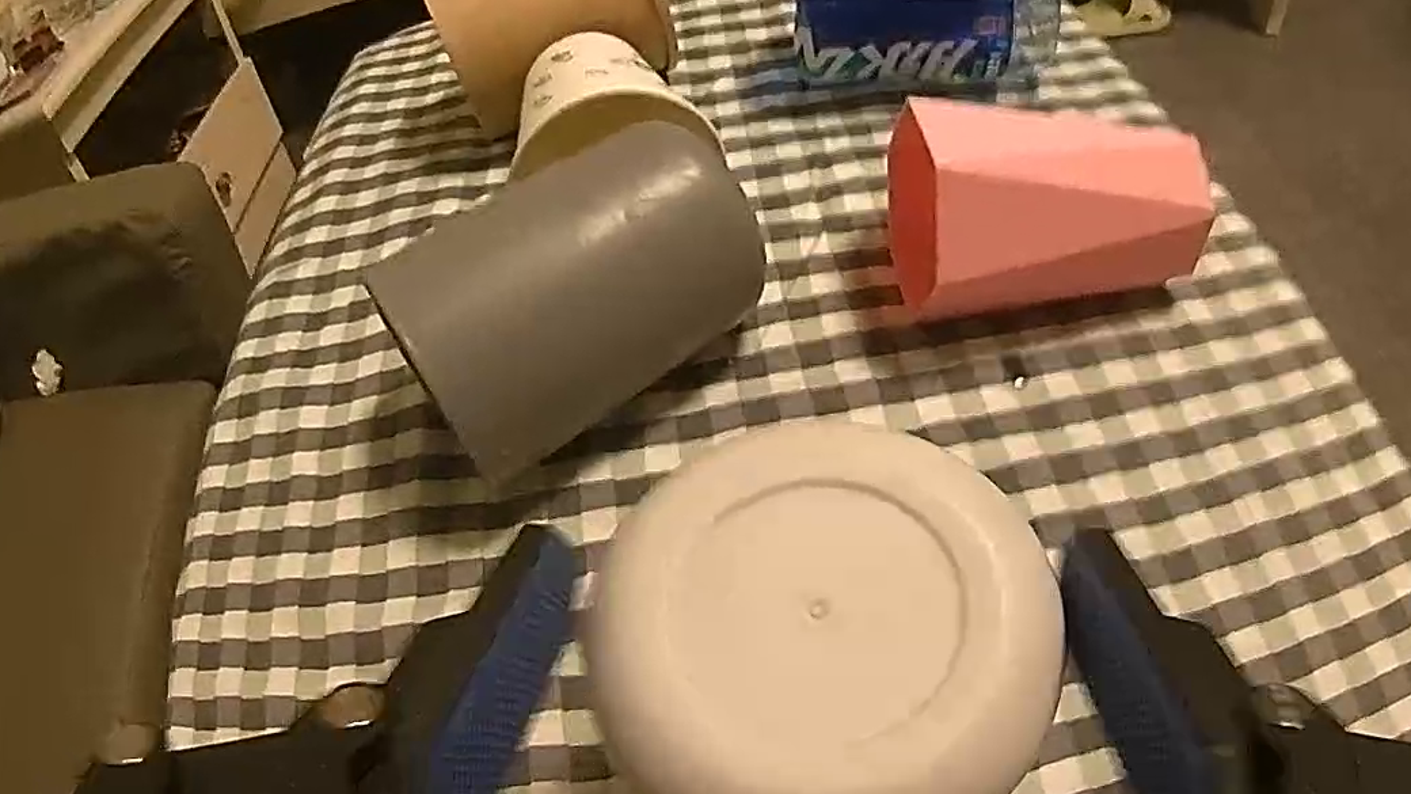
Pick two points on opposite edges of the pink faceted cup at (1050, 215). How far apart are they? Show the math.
True size ≈ 5.8 cm
Opposite edges: (1050, 111), (1050, 303)
Apparent size = 303 − 111 = 192 px
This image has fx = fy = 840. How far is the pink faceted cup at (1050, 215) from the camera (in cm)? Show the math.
Distance = focal length × true size / apparent size = 840 × 5.8 / 192 = 25.4 cm
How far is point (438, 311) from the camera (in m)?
0.189
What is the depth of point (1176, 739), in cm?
7.2
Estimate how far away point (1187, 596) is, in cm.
20.1
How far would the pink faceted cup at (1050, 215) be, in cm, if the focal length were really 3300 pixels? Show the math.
Distance = focal length × true size / apparent size = 3300 × 5.8 / 192 = 99.7 cm
